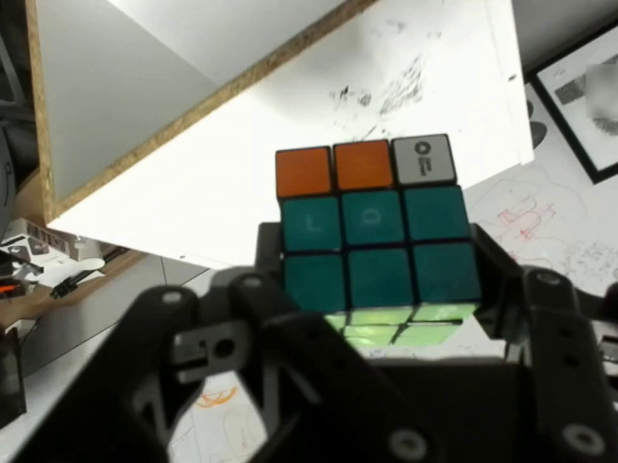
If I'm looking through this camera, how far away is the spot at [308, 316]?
3.9 inches.
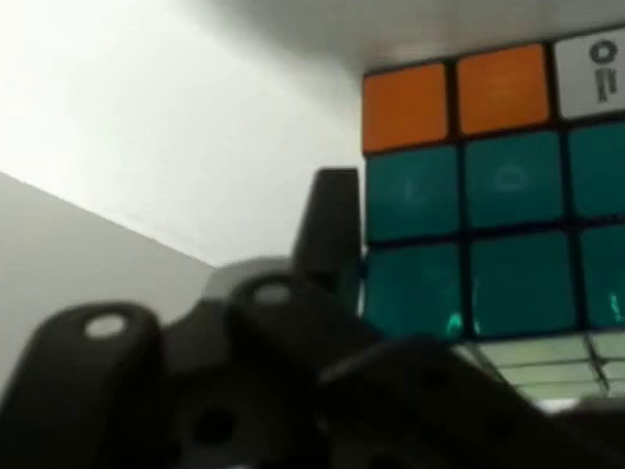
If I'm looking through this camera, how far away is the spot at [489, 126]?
6.3 inches.
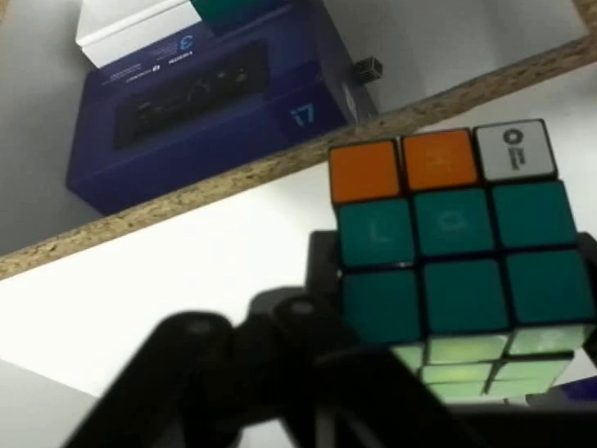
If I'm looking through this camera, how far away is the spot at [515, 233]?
5.5 inches.
